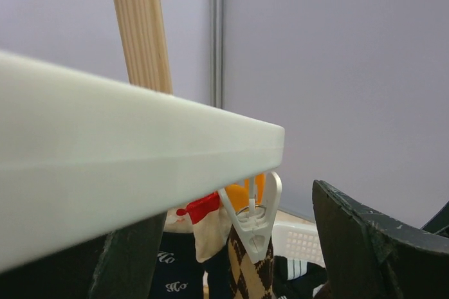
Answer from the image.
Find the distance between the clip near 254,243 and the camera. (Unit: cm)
19.6 cm
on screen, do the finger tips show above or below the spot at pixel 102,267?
above
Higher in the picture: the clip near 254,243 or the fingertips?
the fingertips
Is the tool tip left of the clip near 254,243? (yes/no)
yes
